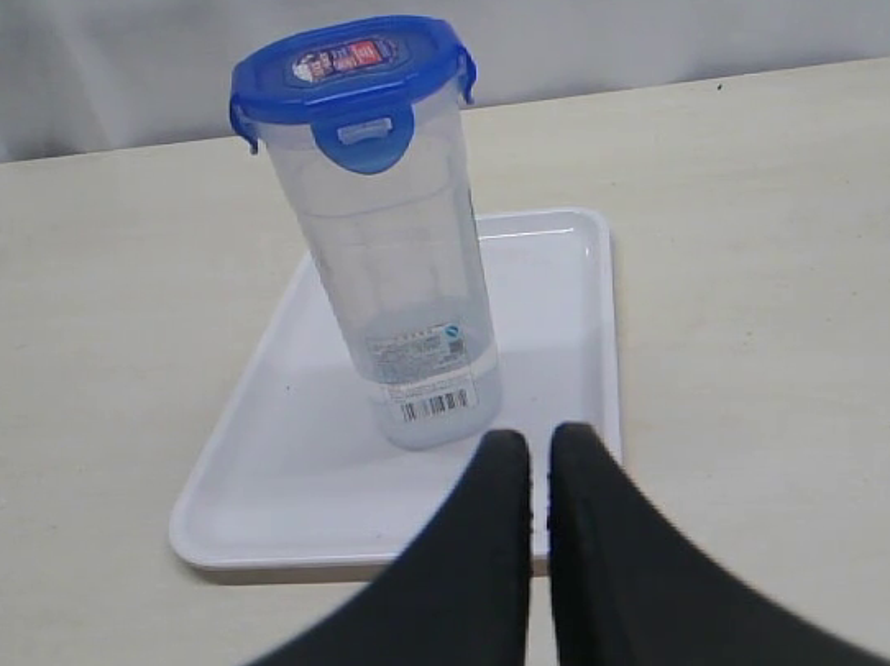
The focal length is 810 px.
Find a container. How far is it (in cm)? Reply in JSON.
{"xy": [352, 104], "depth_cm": 26.1}
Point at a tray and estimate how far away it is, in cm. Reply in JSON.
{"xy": [298, 484], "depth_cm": 37.6}
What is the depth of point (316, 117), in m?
0.262
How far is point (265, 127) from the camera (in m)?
0.272
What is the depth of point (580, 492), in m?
0.093
